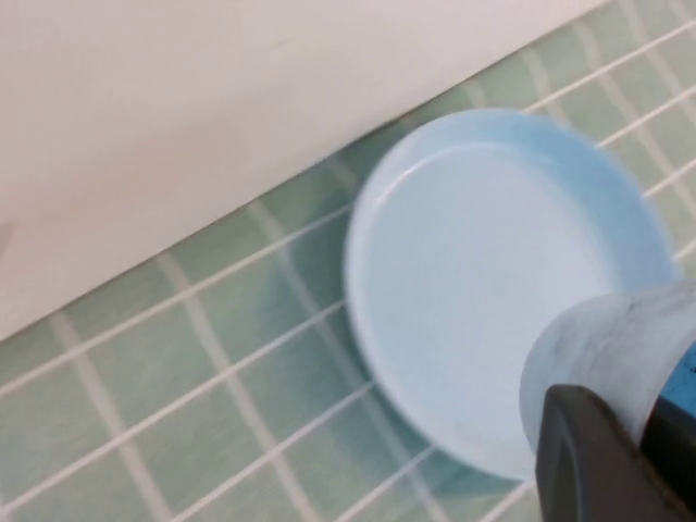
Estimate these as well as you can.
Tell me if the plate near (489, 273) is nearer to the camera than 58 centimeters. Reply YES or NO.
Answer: YES.
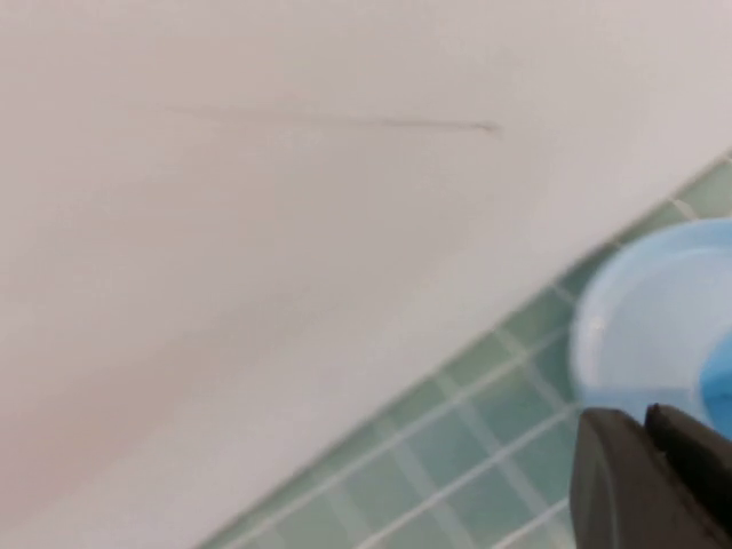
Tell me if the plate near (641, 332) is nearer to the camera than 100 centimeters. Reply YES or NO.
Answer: YES.
